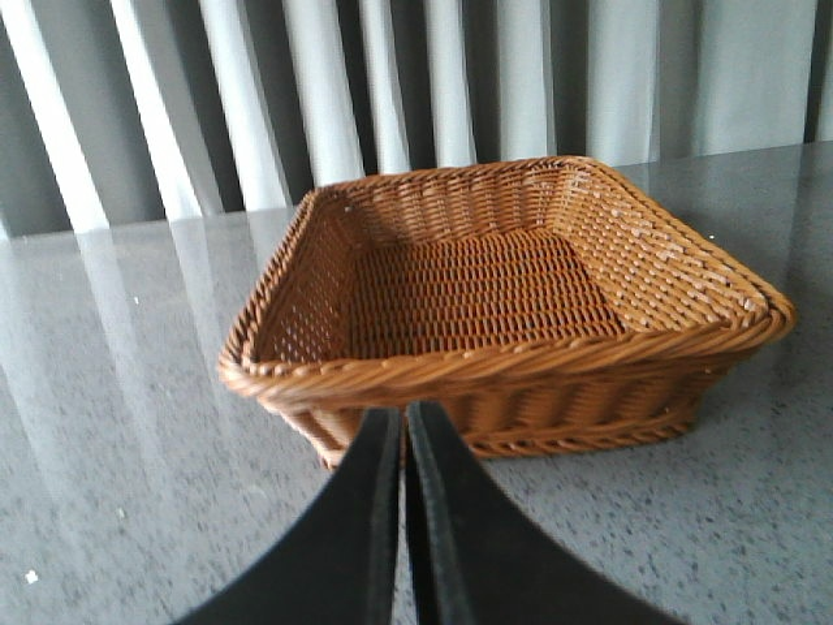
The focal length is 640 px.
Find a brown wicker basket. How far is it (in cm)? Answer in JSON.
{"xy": [495, 371], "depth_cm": 24.6}
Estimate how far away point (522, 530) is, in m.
0.071
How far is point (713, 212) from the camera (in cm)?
57.8
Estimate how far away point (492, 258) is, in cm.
49.7
